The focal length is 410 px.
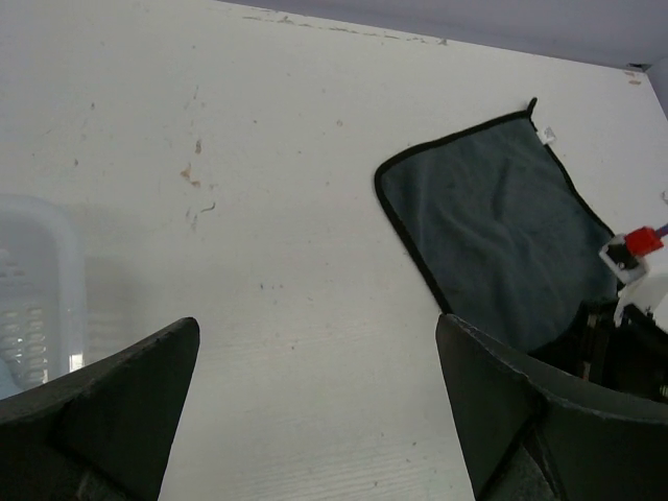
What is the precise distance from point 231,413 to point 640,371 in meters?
0.331

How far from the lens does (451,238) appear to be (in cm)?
46.7

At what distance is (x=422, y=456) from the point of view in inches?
14.78

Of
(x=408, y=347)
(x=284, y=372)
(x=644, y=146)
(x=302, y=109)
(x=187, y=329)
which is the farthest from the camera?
(x=644, y=146)

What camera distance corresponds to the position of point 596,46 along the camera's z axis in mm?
691

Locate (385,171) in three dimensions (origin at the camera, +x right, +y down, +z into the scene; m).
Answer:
(0.051, -0.094, 0.466)

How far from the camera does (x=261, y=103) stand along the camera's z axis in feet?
1.456

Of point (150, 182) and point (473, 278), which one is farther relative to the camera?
point (473, 278)

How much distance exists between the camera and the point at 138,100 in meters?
0.398

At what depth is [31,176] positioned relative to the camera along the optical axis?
1.128 ft

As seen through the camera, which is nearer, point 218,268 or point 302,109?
point 218,268

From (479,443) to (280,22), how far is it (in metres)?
0.519

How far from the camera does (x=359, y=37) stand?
527mm

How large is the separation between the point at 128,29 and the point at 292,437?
1.432 feet

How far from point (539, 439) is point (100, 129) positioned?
426 millimetres

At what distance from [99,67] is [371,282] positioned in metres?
0.343

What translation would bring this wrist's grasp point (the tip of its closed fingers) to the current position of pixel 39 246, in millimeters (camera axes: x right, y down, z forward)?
(-183, -29, 106)

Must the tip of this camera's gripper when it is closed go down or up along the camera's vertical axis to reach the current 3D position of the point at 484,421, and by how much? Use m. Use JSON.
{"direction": "down", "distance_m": 0.018}

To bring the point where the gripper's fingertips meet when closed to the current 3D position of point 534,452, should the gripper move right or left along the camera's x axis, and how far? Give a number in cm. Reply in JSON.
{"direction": "right", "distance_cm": 4.6}

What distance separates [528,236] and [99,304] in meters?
0.473

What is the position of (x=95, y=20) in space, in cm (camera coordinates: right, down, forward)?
(-25.1, -23.9, 41.1)

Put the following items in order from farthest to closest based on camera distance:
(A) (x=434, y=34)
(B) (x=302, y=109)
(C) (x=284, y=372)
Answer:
(A) (x=434, y=34) > (B) (x=302, y=109) > (C) (x=284, y=372)

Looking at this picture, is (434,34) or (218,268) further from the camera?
(434,34)

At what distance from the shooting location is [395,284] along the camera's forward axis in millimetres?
425

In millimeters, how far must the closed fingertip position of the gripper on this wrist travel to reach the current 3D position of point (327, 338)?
241

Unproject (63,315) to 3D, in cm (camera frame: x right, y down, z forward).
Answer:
(-15.9, 3.5, 23.1)

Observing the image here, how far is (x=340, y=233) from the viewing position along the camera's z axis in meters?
0.423
